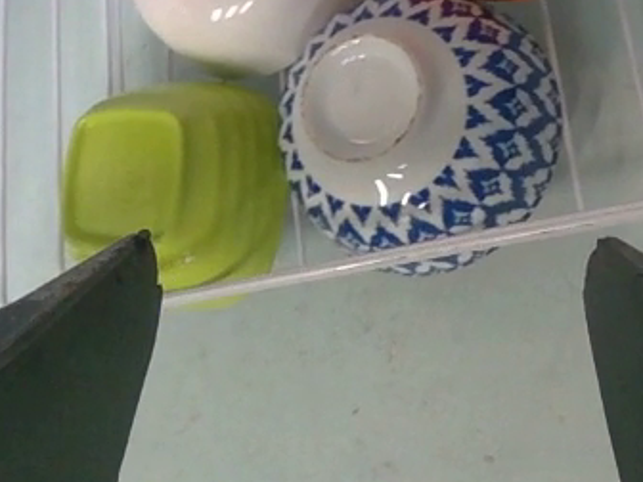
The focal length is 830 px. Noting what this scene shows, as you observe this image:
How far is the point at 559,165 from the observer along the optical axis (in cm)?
33.1

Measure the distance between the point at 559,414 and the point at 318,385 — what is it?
0.345ft

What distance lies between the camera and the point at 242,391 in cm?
38.7

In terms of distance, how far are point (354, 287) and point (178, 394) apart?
0.338ft

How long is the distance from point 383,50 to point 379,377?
5.64 inches

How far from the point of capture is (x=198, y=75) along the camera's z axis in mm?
421

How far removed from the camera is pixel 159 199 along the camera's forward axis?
1.090 ft

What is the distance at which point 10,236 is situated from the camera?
46.9 cm

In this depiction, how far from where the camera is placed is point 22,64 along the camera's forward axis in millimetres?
485

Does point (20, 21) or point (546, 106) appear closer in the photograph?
point (546, 106)

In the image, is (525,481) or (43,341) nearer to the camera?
(43,341)

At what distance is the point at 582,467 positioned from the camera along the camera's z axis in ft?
1.028

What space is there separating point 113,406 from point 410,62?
0.184m

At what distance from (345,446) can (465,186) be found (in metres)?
0.136

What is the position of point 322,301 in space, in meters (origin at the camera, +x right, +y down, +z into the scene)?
(0.001, 0.026, 0.373)

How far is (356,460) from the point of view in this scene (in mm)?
357

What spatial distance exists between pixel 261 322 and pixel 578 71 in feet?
0.590

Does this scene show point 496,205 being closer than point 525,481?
Yes

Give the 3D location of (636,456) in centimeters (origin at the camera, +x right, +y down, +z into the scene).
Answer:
(4.6, 3.2, 12.2)

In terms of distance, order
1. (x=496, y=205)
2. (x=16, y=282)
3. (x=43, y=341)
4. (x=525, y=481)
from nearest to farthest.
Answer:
(x=43, y=341)
(x=496, y=205)
(x=525, y=481)
(x=16, y=282)

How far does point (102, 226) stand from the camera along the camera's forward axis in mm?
345

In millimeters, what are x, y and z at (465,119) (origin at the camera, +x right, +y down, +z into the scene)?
(50, -42, 280)

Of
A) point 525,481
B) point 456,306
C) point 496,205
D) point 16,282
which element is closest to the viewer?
point 496,205
